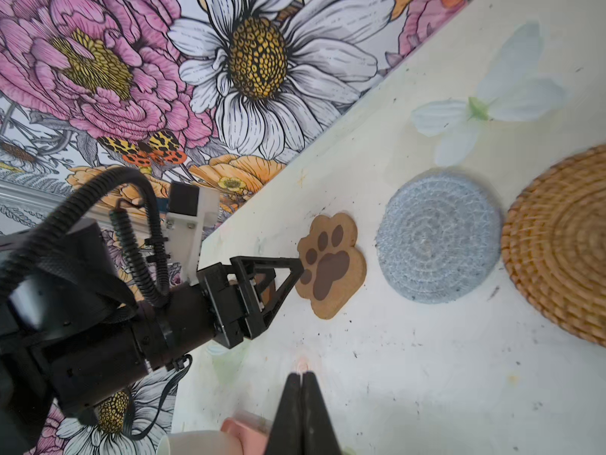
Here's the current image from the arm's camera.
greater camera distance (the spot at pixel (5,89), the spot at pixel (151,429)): The spot at pixel (151,429)
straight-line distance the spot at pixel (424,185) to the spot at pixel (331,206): 13.0 centimeters
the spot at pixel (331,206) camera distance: 34.5 centimeters
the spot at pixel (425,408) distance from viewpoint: 18.9 centimeters
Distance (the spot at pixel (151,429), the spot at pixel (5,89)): 74.2 centimeters
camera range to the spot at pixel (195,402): 54.3 centimeters
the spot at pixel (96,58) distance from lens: 34.7 centimeters
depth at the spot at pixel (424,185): 23.7 centimeters
